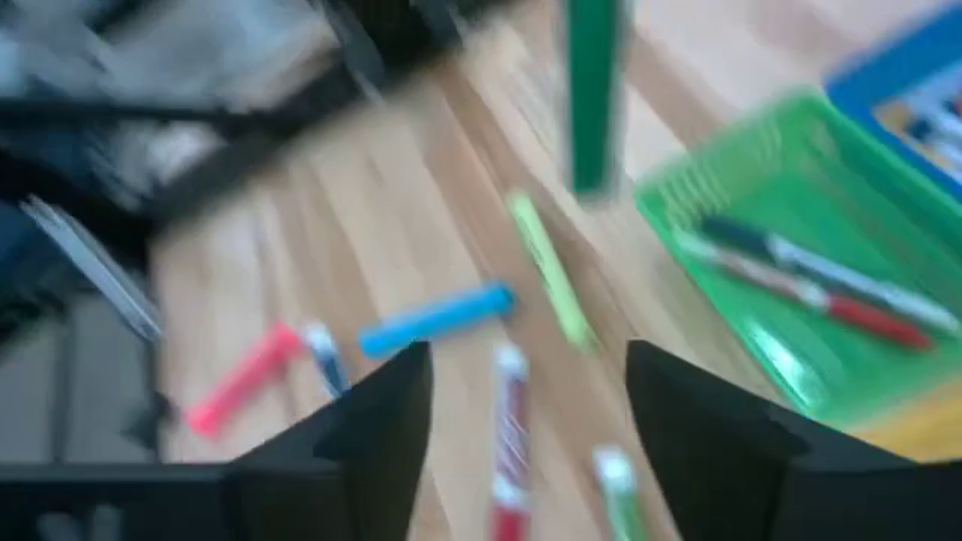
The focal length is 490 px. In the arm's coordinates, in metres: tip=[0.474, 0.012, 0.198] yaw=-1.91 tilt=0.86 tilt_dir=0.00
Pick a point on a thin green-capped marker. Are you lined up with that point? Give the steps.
Thin green-capped marker: at (556, 283)
Going straight down, the gripper lands at: (629, 447)
Offset right in the image ≈ -0.034 m
Offset up in the image ≈ 0.102 m
Image right, in the arm's axes = (cos(yaw), sin(yaw)) = (cos(-1.91), sin(-1.91)) = (-0.333, -0.943)
Image up, in the arm's axes = (-sin(yaw), cos(yaw)) = (0.943, -0.333)
Move = offset right × image right + offset up × image up = -0.034 × (-0.333, -0.943) + 0.102 × (0.943, -0.333) = (0.108, -0.002) m
New position = tip + move = (0.474, 0.012) + (0.108, -0.002) = (0.582, 0.010) m
Distance to move = √(0.108² + (-0.002)²) = 0.108 m
Lined up (within 0.02 m)? 0.108 ≥ 0.02, so no
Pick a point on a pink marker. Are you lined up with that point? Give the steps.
Pink marker: at (278, 346)
Going straight down, the gripper lands at: (629, 447)
Offset right in the image ≈ -0.268 m
Offset up in the image ≈ 0.085 m
Image right, in the arm's axes = (cos(yaw), sin(yaw)) = (cos(-1.91), sin(-1.91)) = (-0.333, -0.943)
Image up, in the arm's axes = (-sin(yaw), cos(yaw)) = (0.943, -0.333)
Move = offset right × image right + offset up × image up = -0.268 × (-0.333, -0.943) + 0.085 × (0.943, -0.333) = (0.169, 0.224) m
New position = tip + move = (0.474, 0.012) + (0.169, 0.224) = (0.643, 0.236) m
Distance to move = √(0.169² + 0.224²) = 0.281 m
Lined up (within 0.02 m)? 0.281 ≥ 0.02, so no
